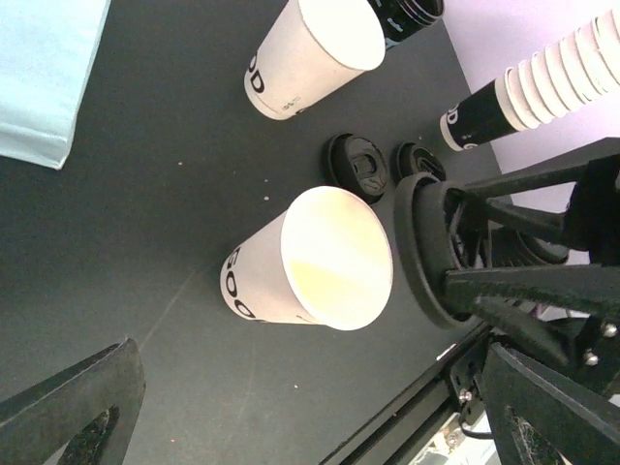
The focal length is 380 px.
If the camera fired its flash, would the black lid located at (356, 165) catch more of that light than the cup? no
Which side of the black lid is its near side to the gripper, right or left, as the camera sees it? left
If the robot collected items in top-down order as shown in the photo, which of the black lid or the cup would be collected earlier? the black lid
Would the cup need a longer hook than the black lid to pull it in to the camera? no
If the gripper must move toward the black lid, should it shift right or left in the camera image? right
